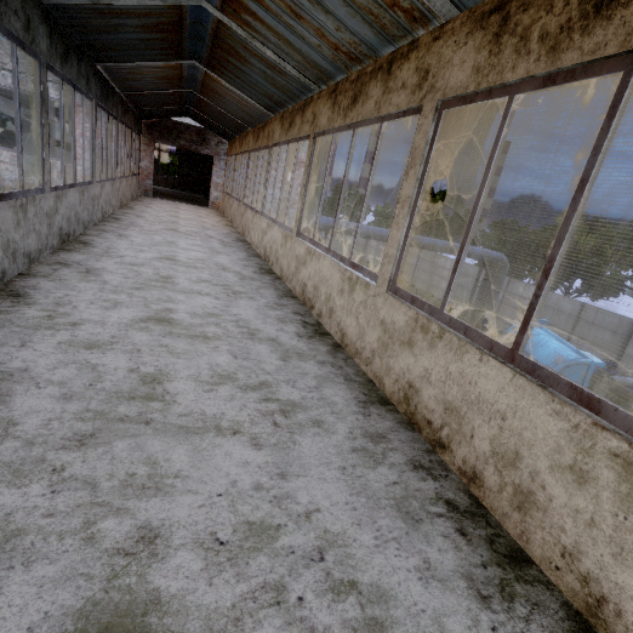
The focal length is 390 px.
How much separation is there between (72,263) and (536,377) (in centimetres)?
555

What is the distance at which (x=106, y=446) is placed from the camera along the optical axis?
2.06 meters

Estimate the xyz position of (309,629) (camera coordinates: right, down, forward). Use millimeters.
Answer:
(-24, 1158, 1354)

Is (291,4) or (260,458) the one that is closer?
(260,458)

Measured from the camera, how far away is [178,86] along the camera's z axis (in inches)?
410

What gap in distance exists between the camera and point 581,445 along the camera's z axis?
1.74 metres

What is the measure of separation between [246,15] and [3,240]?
12.4 feet

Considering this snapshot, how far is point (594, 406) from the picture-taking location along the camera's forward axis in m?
1.75

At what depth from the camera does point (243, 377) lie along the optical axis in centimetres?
313

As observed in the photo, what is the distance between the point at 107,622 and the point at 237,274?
18.6 feet

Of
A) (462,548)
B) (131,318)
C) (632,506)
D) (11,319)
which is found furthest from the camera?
(131,318)

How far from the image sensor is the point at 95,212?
27.5 feet

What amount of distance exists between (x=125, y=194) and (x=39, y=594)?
13.6m

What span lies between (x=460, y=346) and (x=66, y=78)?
667 centimetres

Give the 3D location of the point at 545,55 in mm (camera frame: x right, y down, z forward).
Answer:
(1248, -1415, 2216)

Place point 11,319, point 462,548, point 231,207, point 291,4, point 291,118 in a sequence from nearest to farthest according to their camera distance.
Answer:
point 462,548, point 11,319, point 291,4, point 291,118, point 231,207

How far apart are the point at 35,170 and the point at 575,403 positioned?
768 inches

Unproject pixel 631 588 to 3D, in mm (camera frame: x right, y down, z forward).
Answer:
(1265, 1097, 1483)

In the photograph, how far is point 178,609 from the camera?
134cm

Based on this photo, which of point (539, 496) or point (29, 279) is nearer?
point (539, 496)

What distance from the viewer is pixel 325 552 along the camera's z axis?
5.54ft

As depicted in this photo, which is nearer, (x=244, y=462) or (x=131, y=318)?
(x=244, y=462)

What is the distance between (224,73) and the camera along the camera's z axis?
25.4ft
